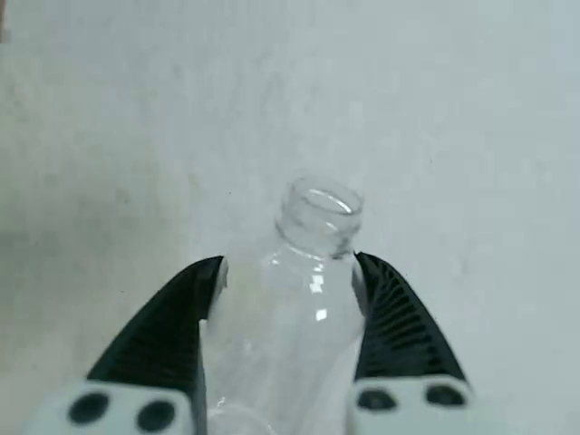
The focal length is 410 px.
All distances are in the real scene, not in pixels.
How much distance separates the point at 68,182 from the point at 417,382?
20.5 centimetres

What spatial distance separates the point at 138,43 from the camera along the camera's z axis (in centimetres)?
24.4

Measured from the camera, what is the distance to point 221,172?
0.788ft

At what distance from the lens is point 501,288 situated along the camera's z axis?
0.905 ft

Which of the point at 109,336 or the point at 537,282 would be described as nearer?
the point at 109,336

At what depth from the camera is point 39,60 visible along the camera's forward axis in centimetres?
22.6

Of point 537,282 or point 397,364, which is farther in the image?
point 537,282

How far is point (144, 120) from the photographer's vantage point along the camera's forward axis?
0.235 metres

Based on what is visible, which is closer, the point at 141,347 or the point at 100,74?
the point at 141,347

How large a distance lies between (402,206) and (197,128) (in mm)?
139

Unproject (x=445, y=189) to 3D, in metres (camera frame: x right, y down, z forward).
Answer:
(0.101, -0.019, 0.282)

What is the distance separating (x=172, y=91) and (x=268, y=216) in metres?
0.093

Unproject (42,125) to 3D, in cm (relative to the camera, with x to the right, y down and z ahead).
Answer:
(-13.6, -4.9, 21.8)

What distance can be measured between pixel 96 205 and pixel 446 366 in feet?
0.636

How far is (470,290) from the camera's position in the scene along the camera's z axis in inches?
10.60

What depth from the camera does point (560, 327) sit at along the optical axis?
0.924 ft

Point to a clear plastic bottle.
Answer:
[299,313]

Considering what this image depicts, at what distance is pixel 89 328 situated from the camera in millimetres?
204
